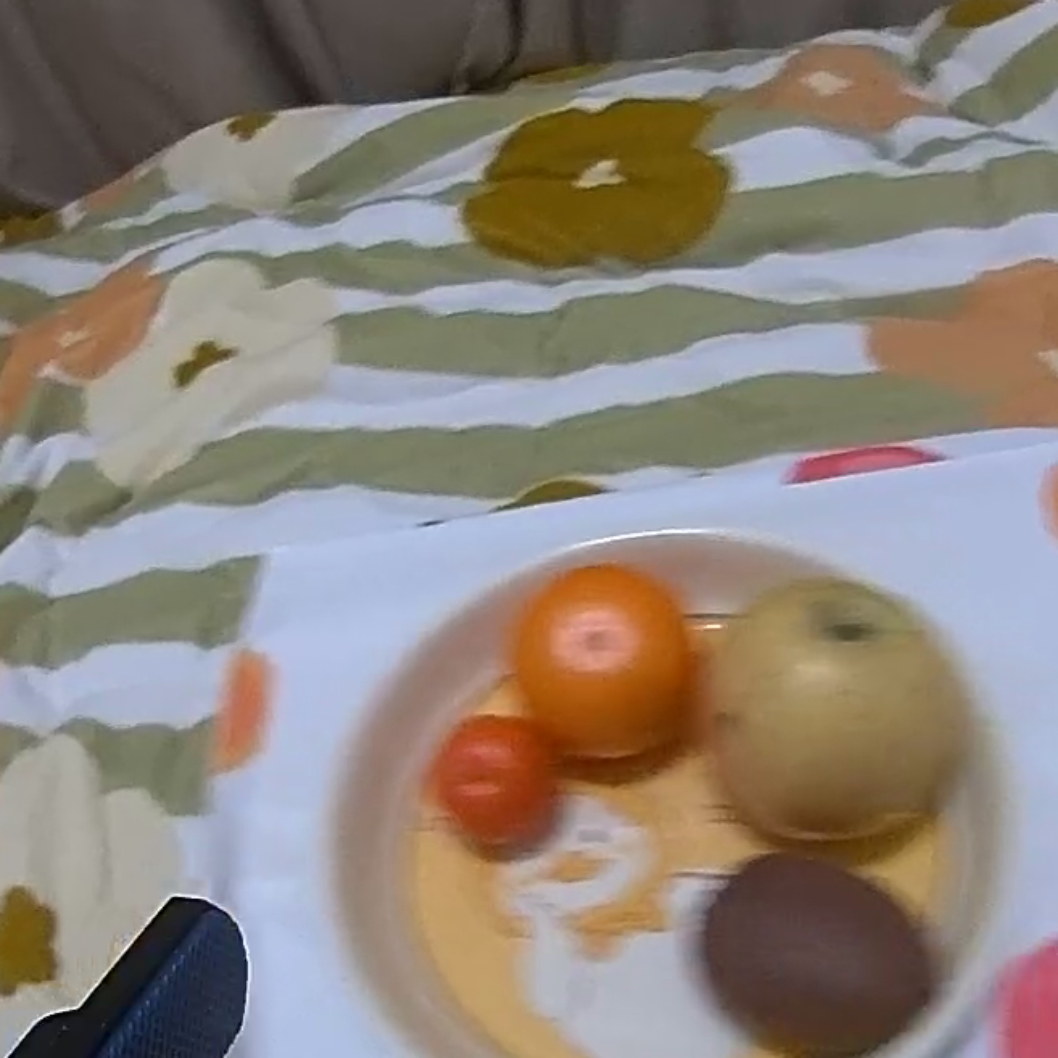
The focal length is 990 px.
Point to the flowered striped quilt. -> (514, 318)
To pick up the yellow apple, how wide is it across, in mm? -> roughly 70 millimetres
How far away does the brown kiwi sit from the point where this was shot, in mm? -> roughly 221 millimetres
